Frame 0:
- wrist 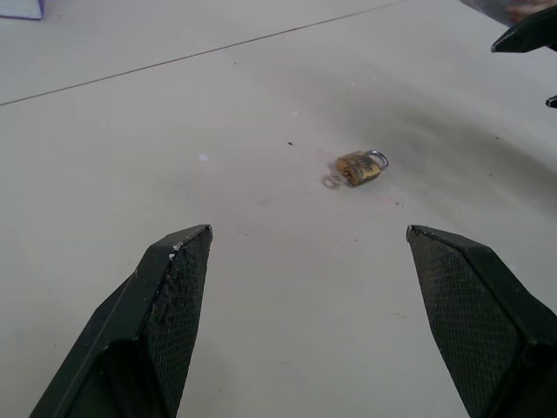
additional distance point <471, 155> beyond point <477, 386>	22 centimetres.
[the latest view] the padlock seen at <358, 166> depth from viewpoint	23 centimetres.
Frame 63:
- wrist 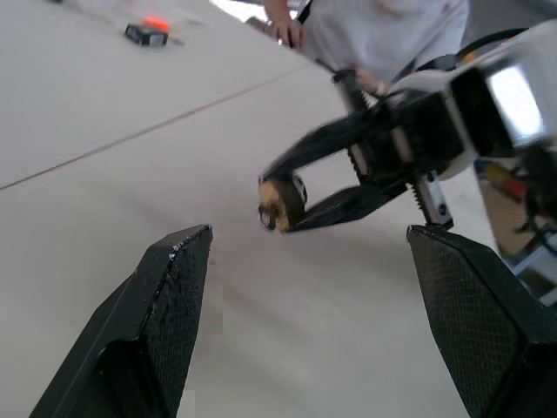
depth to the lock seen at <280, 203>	17 centimetres.
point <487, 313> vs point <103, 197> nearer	Point <487, 313>.
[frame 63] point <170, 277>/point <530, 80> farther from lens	Point <530, 80>.
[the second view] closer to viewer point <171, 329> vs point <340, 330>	Point <171, 329>.
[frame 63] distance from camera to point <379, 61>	95 centimetres.
